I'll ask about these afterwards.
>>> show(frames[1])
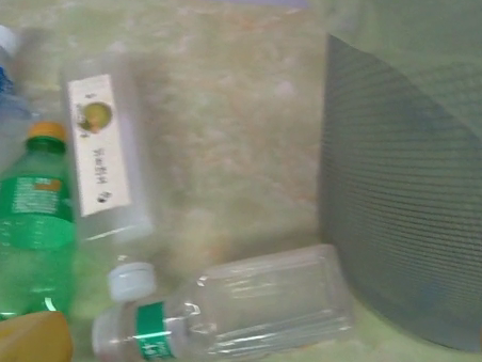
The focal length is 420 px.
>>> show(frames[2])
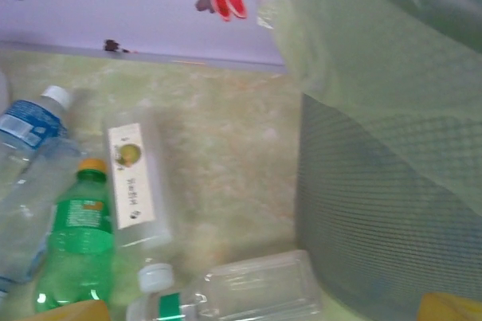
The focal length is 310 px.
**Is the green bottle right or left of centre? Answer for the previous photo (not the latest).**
Left

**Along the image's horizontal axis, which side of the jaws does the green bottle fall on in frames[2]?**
Left

